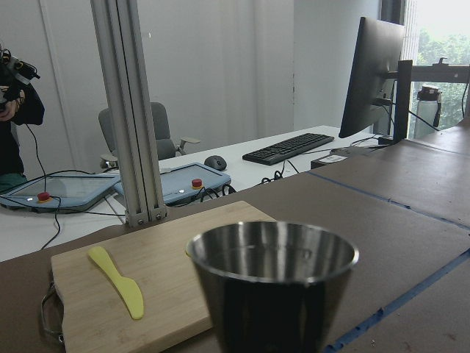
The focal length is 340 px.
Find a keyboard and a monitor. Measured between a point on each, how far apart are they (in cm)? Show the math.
Keyboard: at (275, 154), depth: about 128.3 cm
Monitor: at (376, 70), depth: about 102.7 cm
Gap across the image: about 36.1 cm
Depth gap = 128.3 - 102.7 = 25.6 cm
Distance = sqrt(gap across the image^2 + depth gap^2) = sqrt(36.1^2 + 25.6^2) = 44.3 cm
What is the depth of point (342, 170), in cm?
81.7
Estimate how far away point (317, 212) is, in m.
0.62
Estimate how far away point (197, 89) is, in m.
2.72
